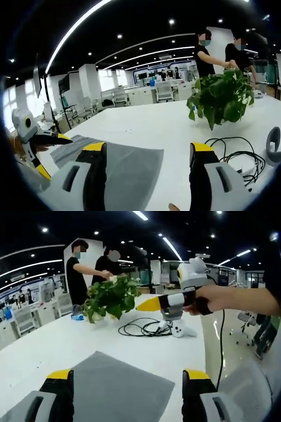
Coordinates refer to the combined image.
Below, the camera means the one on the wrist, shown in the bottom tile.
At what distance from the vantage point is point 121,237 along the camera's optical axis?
321.8 centimetres

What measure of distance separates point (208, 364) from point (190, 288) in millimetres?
1627

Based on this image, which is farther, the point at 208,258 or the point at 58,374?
the point at 208,258

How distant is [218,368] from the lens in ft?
3.757

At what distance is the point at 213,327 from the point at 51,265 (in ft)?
22.801

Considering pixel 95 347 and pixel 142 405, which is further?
pixel 95 347

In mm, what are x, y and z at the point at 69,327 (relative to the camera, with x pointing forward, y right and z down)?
(661, -512, 72)

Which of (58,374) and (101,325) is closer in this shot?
(58,374)

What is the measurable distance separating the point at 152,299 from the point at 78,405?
33.4cm

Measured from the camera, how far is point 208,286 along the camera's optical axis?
0.661ft

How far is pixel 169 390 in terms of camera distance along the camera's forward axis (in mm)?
247

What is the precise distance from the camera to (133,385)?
271 millimetres

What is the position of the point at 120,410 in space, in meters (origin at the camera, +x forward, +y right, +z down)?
(0.190, -0.045, 0.235)

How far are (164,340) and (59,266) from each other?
606.6 cm

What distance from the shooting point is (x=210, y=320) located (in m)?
2.744

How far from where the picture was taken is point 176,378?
289 mm

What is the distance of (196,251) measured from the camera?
4210mm
